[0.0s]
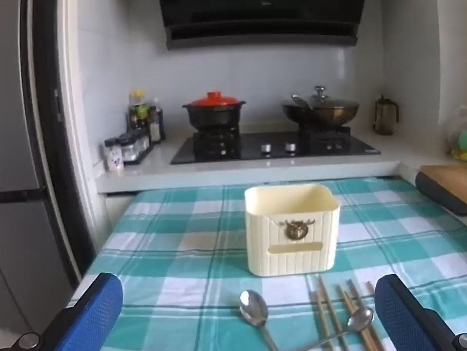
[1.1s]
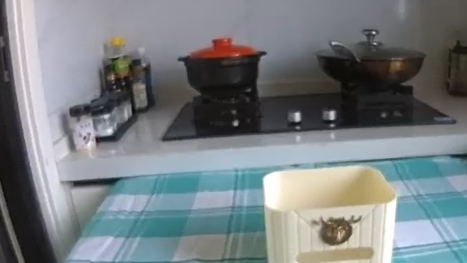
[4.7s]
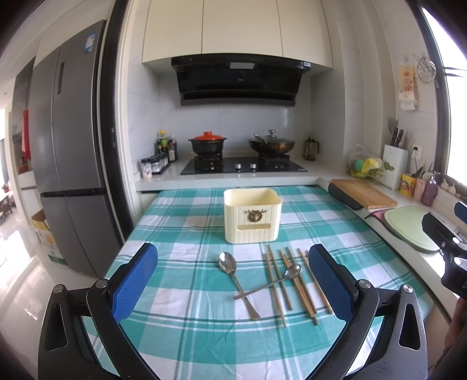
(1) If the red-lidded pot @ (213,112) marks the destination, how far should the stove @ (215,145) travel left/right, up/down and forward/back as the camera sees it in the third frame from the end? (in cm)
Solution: 0.7cm to the left, 11.9cm up and 4.0cm back
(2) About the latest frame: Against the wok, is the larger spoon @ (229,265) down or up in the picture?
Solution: Down
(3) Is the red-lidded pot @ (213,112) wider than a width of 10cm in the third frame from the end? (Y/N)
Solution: Y
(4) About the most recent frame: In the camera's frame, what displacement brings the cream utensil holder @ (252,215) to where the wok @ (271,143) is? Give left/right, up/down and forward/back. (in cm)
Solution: 18.1cm to the right, 35.5cm up and 54.6cm forward
